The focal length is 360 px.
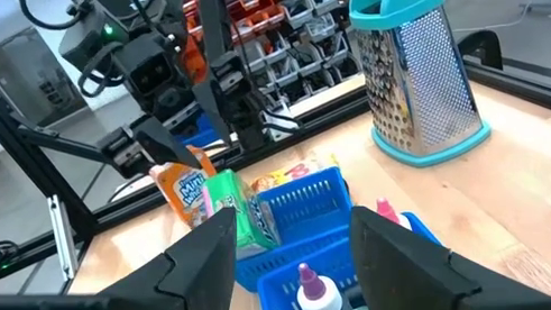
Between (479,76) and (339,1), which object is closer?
(479,76)

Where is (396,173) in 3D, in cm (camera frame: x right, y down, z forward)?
(15.6, 2.4, 47.4)

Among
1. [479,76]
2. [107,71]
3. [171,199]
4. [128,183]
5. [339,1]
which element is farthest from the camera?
[339,1]

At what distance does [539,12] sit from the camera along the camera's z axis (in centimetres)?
276.6

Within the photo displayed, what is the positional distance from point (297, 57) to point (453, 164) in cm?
189.3

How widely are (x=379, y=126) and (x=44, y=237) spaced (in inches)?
27.09

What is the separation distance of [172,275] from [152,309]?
0.018m

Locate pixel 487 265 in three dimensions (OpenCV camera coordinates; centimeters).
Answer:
(18.3, 9.6, 31.8)

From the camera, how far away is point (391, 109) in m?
0.475

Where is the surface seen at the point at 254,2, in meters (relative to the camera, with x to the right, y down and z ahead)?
(-0.127, -0.884, 2.100)

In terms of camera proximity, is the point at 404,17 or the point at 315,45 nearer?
the point at 404,17

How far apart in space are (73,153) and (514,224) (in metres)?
0.626

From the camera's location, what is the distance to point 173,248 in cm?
7.4

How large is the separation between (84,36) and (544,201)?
19.21 inches

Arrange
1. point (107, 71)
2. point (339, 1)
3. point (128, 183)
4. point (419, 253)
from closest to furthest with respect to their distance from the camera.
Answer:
point (419, 253) → point (107, 71) → point (128, 183) → point (339, 1)

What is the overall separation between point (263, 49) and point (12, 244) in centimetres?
175.0

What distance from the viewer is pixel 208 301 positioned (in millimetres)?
69

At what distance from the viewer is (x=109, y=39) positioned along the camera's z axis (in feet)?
1.257

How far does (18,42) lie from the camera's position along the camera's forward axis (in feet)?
14.416

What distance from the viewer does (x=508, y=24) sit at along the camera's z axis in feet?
9.242

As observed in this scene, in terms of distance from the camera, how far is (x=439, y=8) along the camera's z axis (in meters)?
0.401

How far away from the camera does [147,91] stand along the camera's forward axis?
0.379m

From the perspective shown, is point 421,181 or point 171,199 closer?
point 421,181
